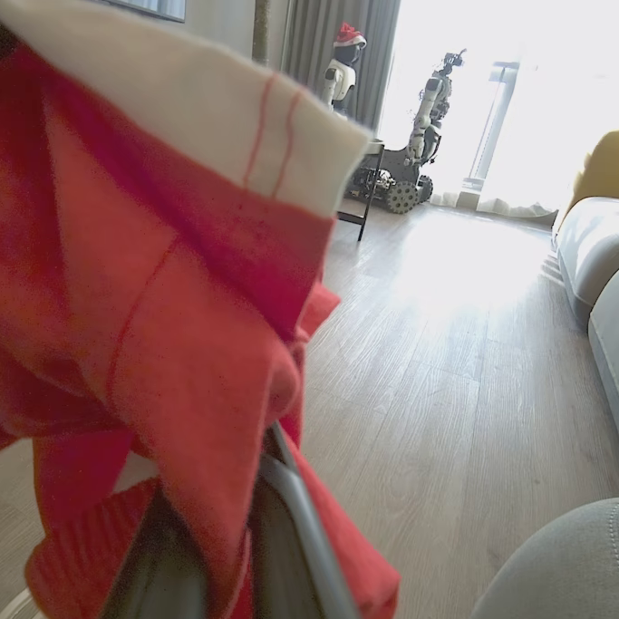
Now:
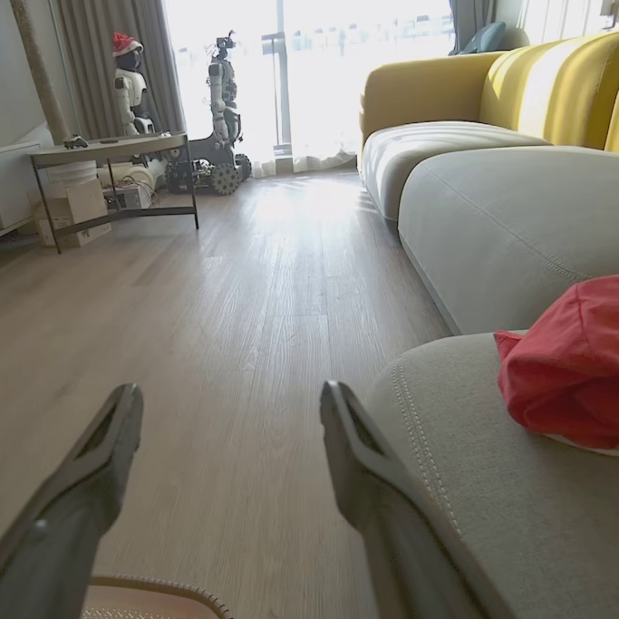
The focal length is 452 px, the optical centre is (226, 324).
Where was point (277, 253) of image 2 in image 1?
[438, 293]
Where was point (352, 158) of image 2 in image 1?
[547, 214]
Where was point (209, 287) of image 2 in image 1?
[356, 307]
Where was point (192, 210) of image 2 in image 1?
[360, 220]
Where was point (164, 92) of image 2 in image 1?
[370, 94]
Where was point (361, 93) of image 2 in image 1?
[588, 152]
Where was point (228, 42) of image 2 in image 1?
[457, 59]
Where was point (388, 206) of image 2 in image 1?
[585, 286]
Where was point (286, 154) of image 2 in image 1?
[474, 189]
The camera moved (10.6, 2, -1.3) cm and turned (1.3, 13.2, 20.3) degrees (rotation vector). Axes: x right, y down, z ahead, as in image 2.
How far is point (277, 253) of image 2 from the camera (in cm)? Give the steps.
Same point in image 1: (438, 293)
Lens distortion: small
With the camera's turn undone = (438, 293) rotated by (-1.3, -13.2, -20.3) degrees = (303, 256)
Disparity in x = 303 - 277 = 26 px
Pixels from centre = 303 - 226 = 77 px
Depth = (focal length * move right - pixels from centre * move ahead) / disparity = (452 * 10.6 - 77 * (-1.3)) / 26 = (4791.2 - (-100.1)) / 26 = 4891.3 / 26 = 188.1 cm
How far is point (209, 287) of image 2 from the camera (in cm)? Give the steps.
Same point in image 1: (356, 307)
Lens distortion: small
With the camera's turn undone = (356, 307) rotated by (-1.3, -13.2, -20.3) degrees = (239, 293)
Disparity in x = 239 - 209 = 30 px
Pixels from centre = 239 - 226 = 13 px
Depth = (focal length * move right - pixels from centre * move ahead) / disparity = (452 * 10.6 - 13 * (-1.3)) / 30 = (4791.2 - (-16.9)) / 30 = 4808.1 / 30 = 160.3 cm
